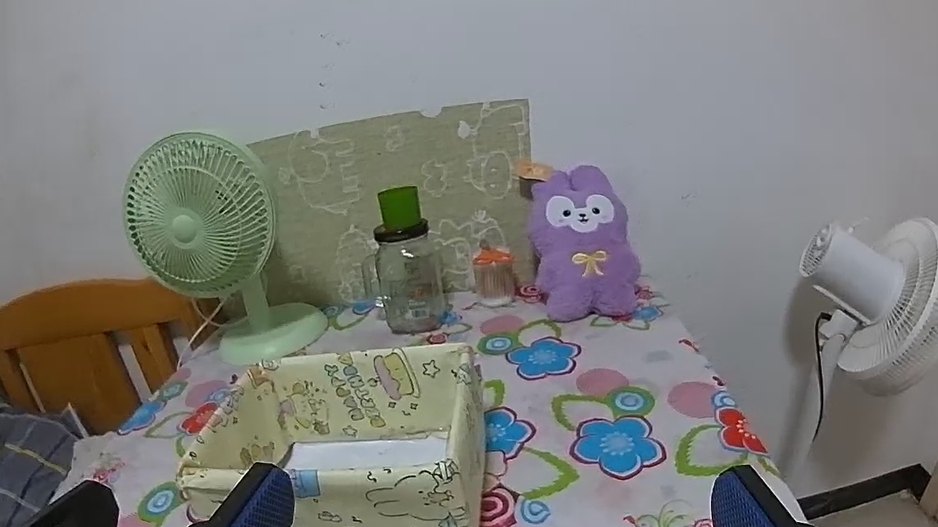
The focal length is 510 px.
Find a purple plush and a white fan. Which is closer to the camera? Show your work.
Purple plush: at (589, 268), depth ~ 62.6 cm
White fan: at (903, 290), depth ~ 55.8 cm
Depths: 55.8 < 62.6
Answer: white fan
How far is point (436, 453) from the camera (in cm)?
41.4
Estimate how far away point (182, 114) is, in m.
0.65
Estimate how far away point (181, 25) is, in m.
0.59
